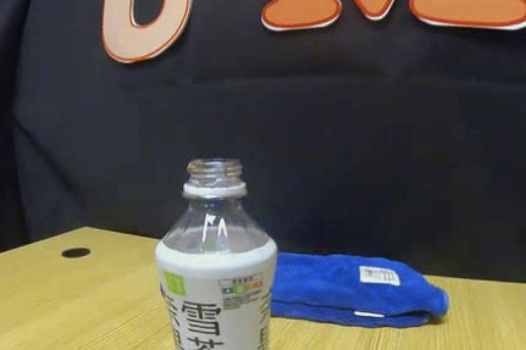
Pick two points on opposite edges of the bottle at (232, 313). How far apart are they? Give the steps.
Actual size ≈ 4.7 cm
Opposite edges: (169, 313), (270, 313)
Size in pixels = 270 - 169 = 101 px
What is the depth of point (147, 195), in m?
0.642
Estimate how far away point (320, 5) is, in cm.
42.6
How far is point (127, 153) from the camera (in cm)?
63.0
